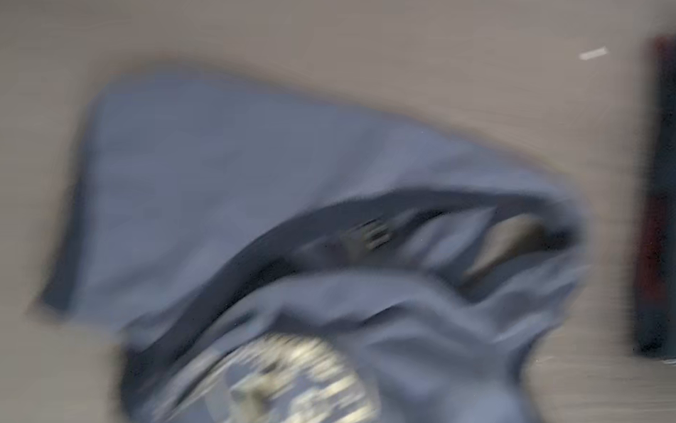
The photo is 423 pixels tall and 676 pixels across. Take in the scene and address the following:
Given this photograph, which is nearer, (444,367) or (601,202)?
(444,367)

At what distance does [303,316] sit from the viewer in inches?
10.08

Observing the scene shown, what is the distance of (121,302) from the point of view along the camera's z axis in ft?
0.878

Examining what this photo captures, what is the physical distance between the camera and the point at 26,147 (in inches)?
10.48

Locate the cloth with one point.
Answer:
(247, 163)

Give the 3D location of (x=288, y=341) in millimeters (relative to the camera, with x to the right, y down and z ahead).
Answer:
(-25, 63, 245)

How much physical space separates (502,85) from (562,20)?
8.7 centimetres

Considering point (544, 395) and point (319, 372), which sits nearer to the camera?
point (319, 372)

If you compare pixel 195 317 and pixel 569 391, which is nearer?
pixel 195 317

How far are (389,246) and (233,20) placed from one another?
17.1 centimetres

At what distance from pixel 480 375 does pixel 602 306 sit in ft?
0.493

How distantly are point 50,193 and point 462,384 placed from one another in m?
0.248

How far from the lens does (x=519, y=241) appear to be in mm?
350

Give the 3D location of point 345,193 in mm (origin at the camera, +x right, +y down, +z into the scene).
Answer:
(5, -11, 316)

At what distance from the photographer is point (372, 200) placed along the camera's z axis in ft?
1.040

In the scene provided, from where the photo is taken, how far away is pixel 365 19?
0.341 metres

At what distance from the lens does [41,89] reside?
0.895 feet

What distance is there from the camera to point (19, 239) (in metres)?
0.258
